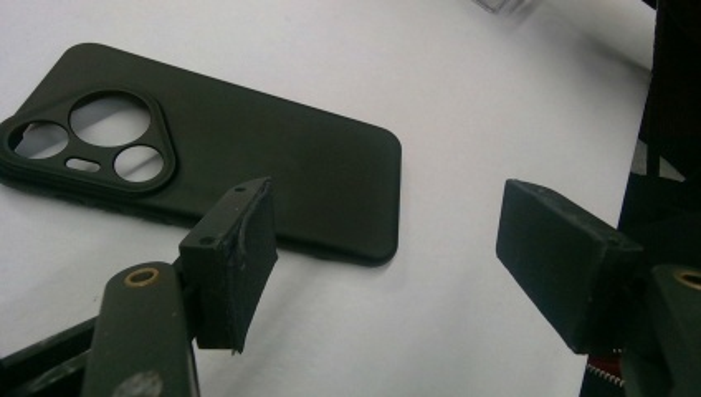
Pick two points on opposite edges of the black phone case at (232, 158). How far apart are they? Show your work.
True size ≈ 16.3 cm
Endpoints: (22, 107), (399, 199)
Size in pixels = √((399 − 22)² + (199 − 107)²) = 388 px
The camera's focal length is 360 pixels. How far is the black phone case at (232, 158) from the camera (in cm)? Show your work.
Distance from the camera = focal length × true size / size in pixels = 360 × 16.3 / 388 = 15.1 cm
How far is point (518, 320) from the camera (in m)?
0.173
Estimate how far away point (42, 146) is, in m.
0.143
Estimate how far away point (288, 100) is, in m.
0.184
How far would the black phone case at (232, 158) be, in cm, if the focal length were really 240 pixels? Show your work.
Distance from the camera = focal length × true size / size in pixels = 240 × 16.3 / 388 = 10.1 cm
